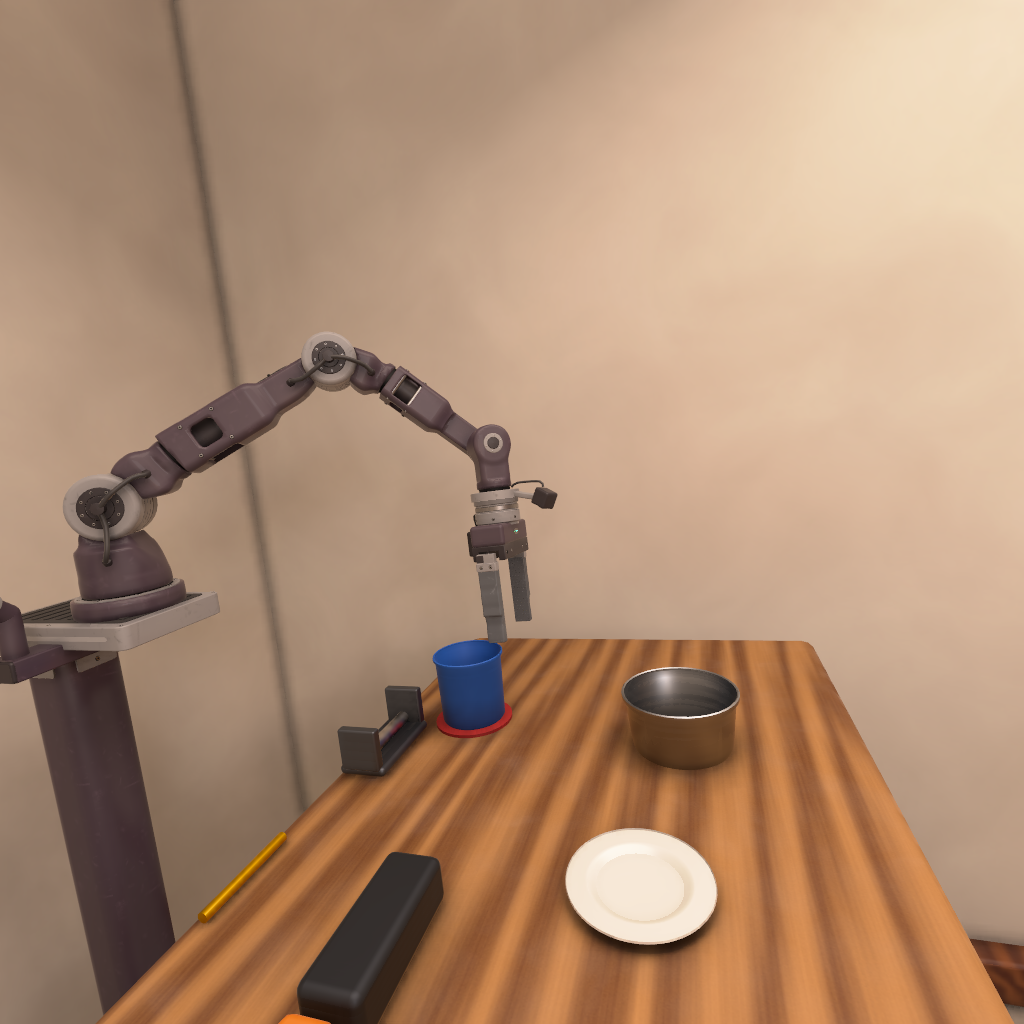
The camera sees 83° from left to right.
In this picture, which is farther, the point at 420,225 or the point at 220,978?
the point at 420,225

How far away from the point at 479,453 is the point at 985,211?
94.2cm

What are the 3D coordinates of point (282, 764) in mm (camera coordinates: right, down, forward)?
(-607, 668, 1523)

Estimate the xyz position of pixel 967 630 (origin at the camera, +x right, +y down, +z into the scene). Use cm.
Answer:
(83.3, 21.7, 105.3)

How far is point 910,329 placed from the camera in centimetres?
100.8

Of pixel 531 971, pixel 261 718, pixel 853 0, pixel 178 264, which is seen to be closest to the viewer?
pixel 531 971

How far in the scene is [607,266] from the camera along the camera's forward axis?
1140 millimetres

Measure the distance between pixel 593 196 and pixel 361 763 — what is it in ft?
3.521

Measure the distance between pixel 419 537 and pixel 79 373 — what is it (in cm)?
72.7

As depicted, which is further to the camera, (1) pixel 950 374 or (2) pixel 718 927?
(1) pixel 950 374

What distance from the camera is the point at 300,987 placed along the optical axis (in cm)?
37.2

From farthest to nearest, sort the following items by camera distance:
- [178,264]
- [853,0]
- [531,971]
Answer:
[178,264]
[853,0]
[531,971]

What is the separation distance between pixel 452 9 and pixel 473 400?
2.526 ft

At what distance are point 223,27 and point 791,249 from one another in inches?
52.84

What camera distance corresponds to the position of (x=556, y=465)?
1.232m

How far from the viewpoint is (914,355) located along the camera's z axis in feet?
3.322

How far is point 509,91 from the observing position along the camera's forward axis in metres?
1.144

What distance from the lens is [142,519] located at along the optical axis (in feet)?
2.449

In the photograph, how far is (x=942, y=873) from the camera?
1129 mm

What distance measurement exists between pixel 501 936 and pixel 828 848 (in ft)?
0.938

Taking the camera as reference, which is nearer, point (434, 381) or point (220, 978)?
point (220, 978)

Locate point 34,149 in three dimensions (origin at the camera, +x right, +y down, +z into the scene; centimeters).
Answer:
(-84.9, -64.5, 102.4)

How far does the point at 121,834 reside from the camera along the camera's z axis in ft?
2.693
